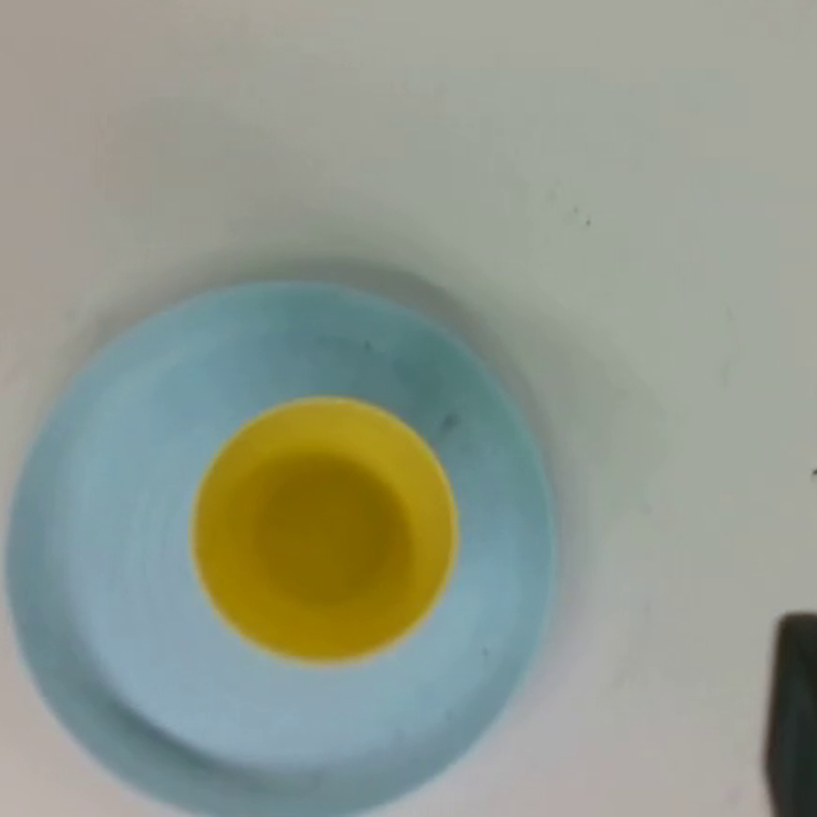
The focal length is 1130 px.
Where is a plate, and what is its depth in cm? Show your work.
Pixel: (96, 538)
Edge pixels: (8, 549), (553, 549)
Size in pixels = 553 - 8 = 545 px
Actual size: about 19.4 cm
Depth = focal length * actual size / size in pixels = 1130 * 19.4 / 545 = 40.2 cm
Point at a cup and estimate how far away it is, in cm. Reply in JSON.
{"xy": [328, 525], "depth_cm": 39.6}
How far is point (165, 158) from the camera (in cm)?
42.0
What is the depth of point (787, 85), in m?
0.446
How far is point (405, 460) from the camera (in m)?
0.396
